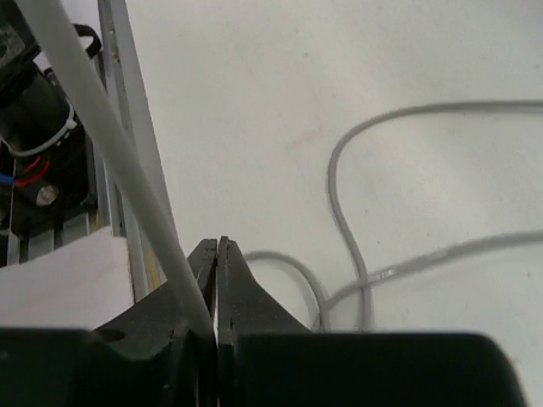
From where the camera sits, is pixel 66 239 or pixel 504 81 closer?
pixel 504 81

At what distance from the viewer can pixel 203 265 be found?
0.381ft

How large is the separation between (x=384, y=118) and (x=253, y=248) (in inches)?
4.70

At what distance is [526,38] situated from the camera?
1.014 ft

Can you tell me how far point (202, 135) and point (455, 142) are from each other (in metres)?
0.174

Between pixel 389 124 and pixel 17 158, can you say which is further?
pixel 17 158

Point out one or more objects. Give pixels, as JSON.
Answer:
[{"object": "cable", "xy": [57, 38]}]

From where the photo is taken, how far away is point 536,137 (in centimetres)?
26.6

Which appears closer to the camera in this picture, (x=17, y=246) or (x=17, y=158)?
(x=17, y=246)

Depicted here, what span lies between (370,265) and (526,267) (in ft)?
0.236

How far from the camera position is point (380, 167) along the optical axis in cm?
28.5

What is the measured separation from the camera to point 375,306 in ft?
0.782

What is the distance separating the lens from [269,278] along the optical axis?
264 mm

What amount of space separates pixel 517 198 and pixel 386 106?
0.101 m

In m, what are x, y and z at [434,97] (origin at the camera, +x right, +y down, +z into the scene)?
(0.104, -0.068, 0.304)

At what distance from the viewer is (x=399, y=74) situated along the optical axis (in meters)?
0.324

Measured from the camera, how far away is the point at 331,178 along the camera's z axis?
0.950 ft

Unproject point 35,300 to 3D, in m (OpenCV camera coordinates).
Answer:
(-0.160, 0.065, 0.304)
